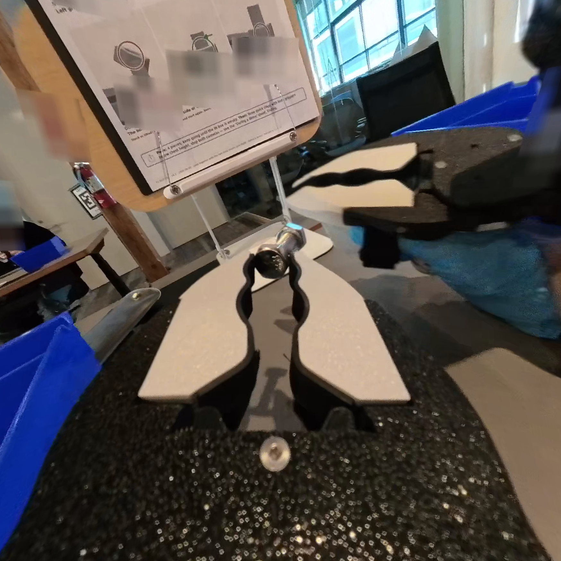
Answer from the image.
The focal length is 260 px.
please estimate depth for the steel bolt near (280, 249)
approx. 5.0 in
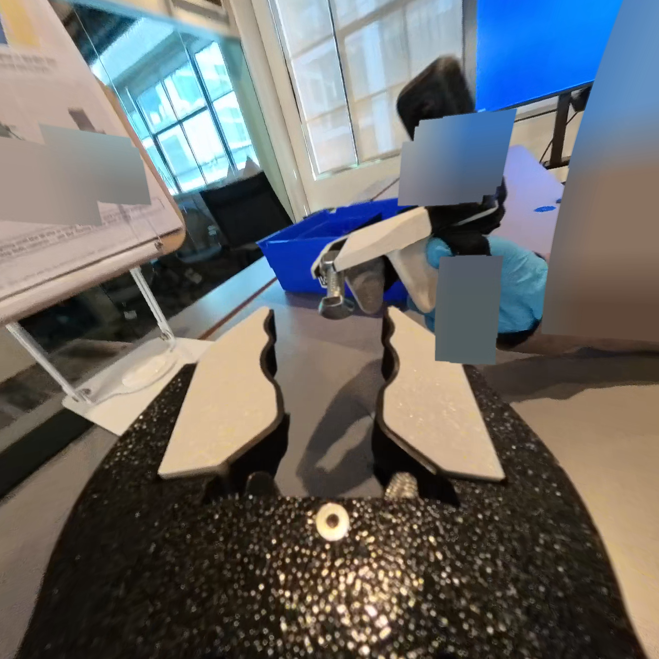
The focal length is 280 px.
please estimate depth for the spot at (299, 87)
approx. 144.8 in
